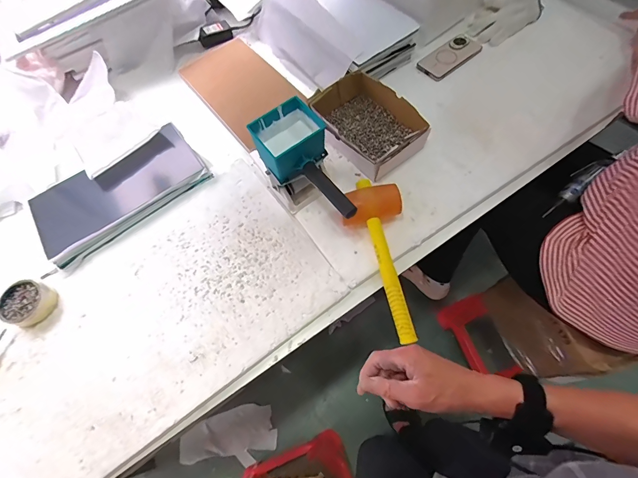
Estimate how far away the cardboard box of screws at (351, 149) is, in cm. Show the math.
Endpoints: (331, 84), (406, 160)
Physical size ≈ 23.9 cm
Apparent size = √((406 - 331)² + (160 - 84)²) = 107 px
Focal length ≈ 340 px
Depth = focal length · physical size / apparent size = 340 · 23.9 / 107 = 75.9 cm
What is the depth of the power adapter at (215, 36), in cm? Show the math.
Endpoints: (198, 40), (230, 27)
Physical size ≈ 10.5 cm
Apparent size = √((230 - 198)² + (40 - 27)²) = 35 px
Depth = focal length · physical size / apparent size = 340 · 10.5 / 35 = 102.0 cm
